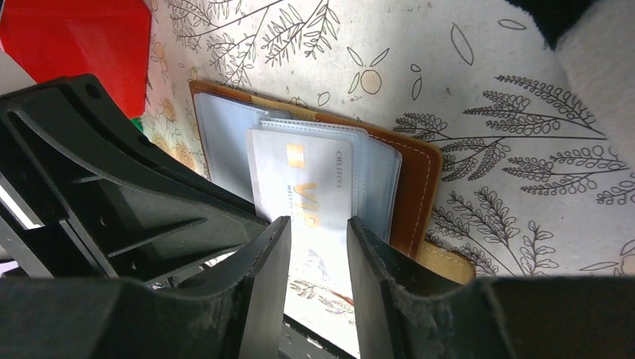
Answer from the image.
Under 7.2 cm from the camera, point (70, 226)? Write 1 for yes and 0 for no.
0
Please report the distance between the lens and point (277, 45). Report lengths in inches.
5.8
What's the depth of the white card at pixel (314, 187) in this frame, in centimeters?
15.2
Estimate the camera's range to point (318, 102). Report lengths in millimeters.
143
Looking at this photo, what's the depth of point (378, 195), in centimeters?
13.4
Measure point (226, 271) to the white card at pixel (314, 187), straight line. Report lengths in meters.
0.076
